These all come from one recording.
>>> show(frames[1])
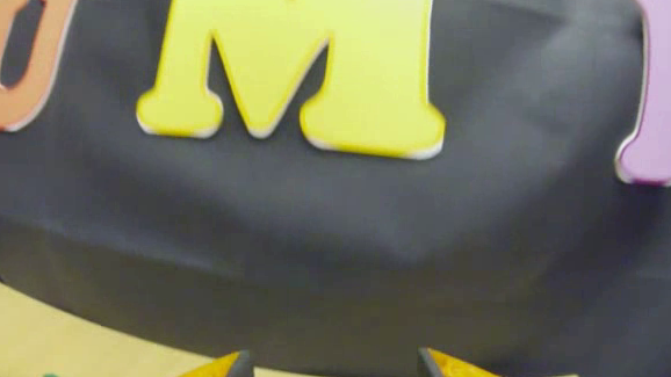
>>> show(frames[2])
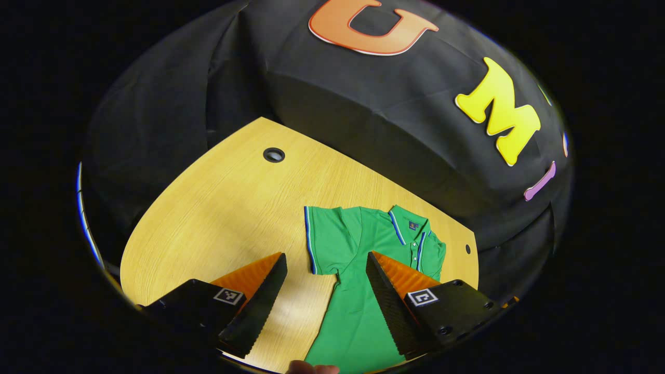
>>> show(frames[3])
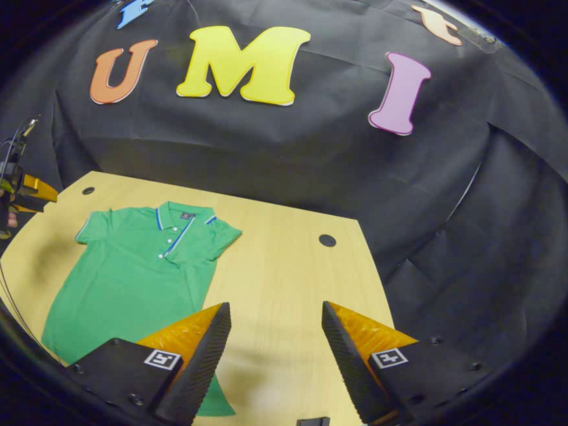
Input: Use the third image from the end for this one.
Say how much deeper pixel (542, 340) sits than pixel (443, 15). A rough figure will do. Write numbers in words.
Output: sixty millimetres
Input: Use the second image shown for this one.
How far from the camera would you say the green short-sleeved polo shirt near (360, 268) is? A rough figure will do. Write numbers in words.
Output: two hundred sixty-nine millimetres
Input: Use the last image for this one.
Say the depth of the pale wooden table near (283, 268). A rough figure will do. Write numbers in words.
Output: four hundred sixty millimetres
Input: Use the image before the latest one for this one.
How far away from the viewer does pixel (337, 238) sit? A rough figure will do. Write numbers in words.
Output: two hundred ninety-five millimetres
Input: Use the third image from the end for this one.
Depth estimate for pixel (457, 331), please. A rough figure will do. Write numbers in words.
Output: four hundred eight millimetres
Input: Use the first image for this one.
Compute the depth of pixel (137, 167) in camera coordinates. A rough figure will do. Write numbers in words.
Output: three hundred eighty-seven millimetres
